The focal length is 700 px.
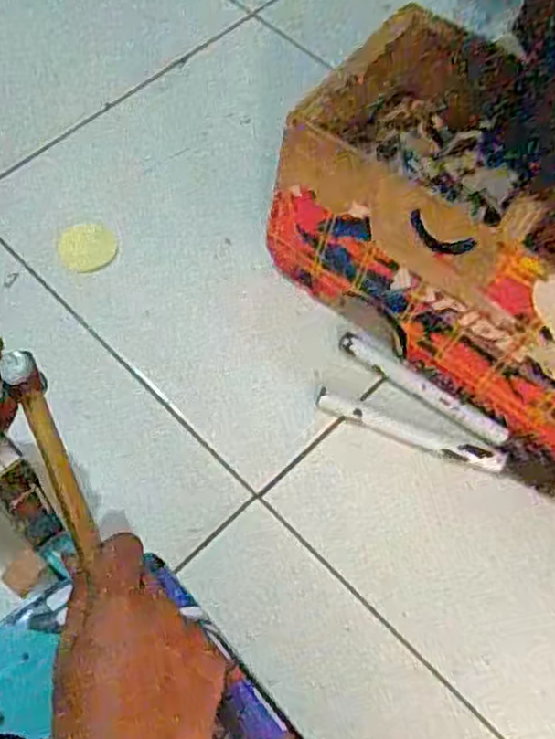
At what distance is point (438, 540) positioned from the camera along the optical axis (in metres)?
0.55

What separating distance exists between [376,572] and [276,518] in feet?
0.27

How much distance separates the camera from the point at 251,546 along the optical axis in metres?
0.53

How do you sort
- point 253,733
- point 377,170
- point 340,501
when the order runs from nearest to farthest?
point 253,733
point 377,170
point 340,501

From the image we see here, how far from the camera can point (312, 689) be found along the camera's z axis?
1.618 ft

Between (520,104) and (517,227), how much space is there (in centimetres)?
16.1

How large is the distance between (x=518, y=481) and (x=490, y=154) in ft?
0.84

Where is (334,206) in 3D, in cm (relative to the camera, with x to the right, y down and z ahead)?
(4.1, -12.1, 53.6)

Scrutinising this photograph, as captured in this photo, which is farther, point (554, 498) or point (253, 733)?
point (554, 498)

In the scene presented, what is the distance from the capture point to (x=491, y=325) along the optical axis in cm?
52.6

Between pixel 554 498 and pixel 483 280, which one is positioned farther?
pixel 554 498

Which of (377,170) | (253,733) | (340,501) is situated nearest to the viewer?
(253,733)

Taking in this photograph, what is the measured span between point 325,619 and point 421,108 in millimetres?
404

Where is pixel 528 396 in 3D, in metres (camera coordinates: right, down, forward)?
(0.183, 0.021, 0.553)

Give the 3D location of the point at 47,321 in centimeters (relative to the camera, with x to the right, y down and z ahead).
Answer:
(-20.5, -4.2, 60.7)

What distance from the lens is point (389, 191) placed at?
1.636 feet

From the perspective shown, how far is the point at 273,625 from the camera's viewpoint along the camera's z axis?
0.51 m

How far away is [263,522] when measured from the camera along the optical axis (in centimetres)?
54.1

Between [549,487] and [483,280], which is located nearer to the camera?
[483,280]

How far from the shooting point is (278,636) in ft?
1.66

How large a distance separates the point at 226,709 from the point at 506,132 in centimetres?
46.3

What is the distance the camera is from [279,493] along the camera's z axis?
552mm

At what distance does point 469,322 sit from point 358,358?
0.10m
